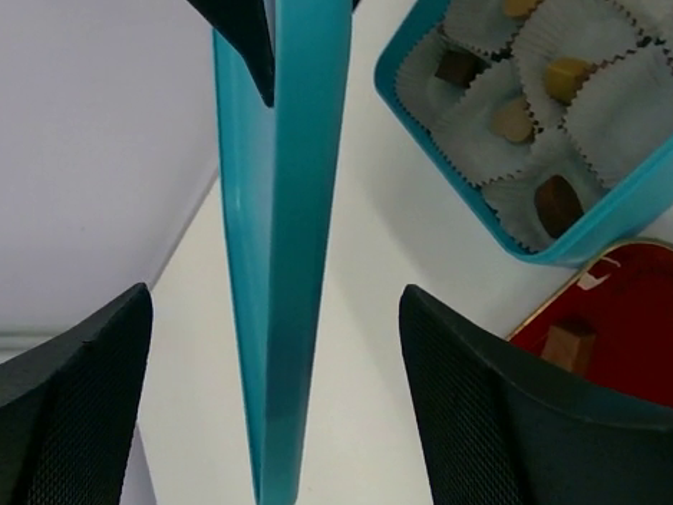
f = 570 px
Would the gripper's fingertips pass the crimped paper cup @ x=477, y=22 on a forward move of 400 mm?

yep

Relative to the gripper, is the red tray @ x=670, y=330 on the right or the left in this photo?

right

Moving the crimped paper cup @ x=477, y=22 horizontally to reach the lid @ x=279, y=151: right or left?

left

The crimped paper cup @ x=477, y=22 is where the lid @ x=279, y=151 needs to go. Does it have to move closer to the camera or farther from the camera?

farther

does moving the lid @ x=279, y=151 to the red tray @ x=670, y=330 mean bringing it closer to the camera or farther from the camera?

farther

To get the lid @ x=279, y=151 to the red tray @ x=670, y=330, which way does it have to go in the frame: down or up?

down

